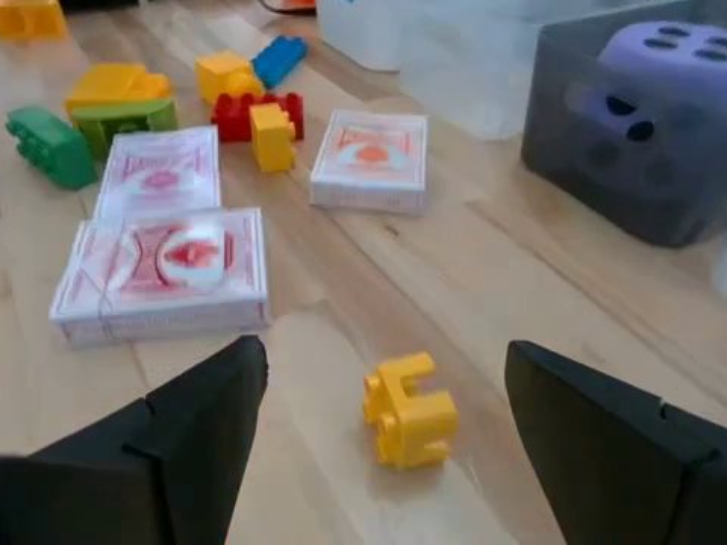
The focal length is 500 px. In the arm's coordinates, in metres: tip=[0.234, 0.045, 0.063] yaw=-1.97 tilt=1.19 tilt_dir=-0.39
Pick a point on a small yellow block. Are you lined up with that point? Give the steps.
Small yellow block: at (415, 418)
Going straight down, the gripper lands at: (372, 514)
Gap right in the image ≈ 0.014 m
Gap up in the image ≈ 0.019 m
Image right, in the arm's axes = (cos(yaw), sin(yaw)) = (cos(-1.97), sin(-1.97)) = (-0.389, -0.921)
Image up, in the arm's axes = (-sin(yaw), cos(yaw)) = (0.921, -0.389)
Move = gap right × image right + gap up × image up = 0.014 × (-0.389, -0.921) + 0.019 × (0.921, -0.389) = (0.012, -0.020) m
Target = tip + move = (0.234, 0.045) + (0.012, -0.020) = (0.246, 0.025) m
Length of the move = √(0.012² + (-0.020)²) = 0.023 m
Lined up (within 0.02 m)? 0.023 ≥ 0.02, so no
